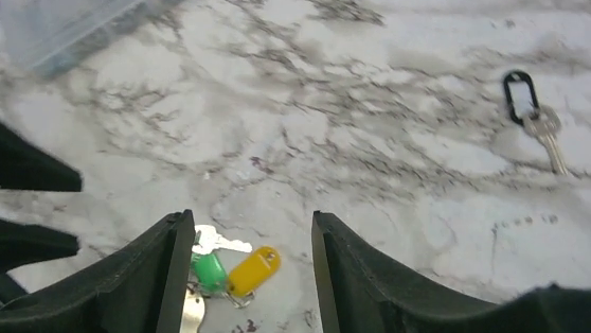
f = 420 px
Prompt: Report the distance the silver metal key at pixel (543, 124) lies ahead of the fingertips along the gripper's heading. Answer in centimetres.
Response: That'd be 14.6 cm.

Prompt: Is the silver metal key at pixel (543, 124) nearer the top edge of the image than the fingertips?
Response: Yes.

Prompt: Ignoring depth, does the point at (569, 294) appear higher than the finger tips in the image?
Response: No.

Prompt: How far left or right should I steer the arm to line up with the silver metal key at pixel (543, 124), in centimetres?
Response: Should be 21.9 cm right.

